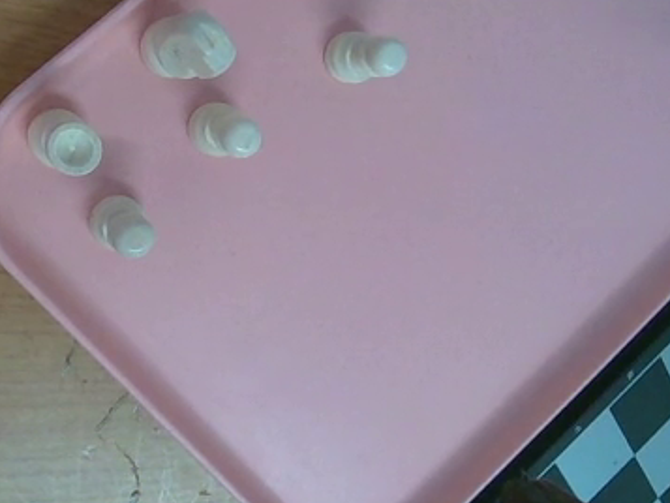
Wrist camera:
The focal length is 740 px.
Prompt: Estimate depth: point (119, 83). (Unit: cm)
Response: 20.2 cm.

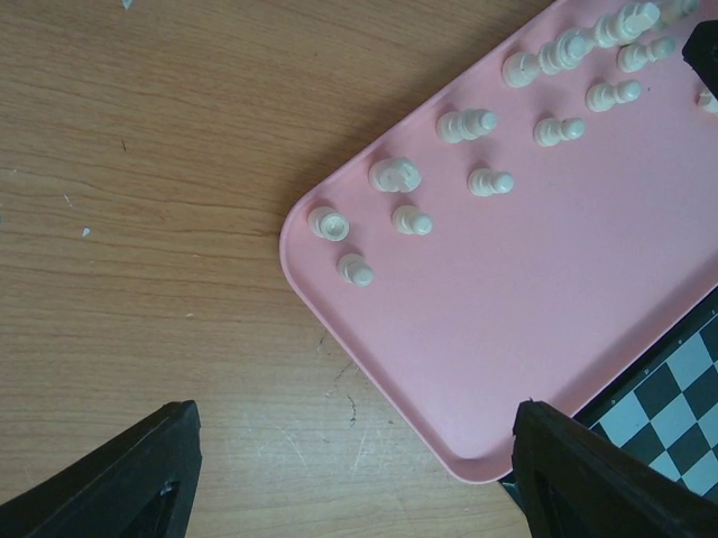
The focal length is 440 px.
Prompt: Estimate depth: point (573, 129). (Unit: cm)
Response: 23.1 cm.

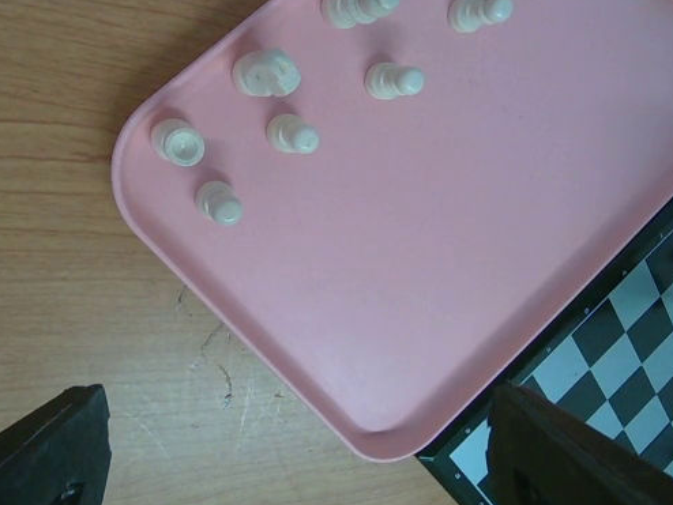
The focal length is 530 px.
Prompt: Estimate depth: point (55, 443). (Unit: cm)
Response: 7.3 cm.

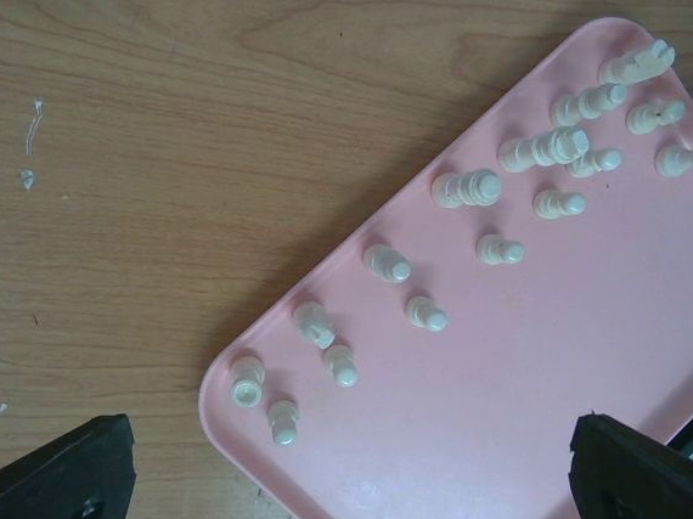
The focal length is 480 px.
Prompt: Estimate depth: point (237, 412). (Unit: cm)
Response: 23.7 cm.

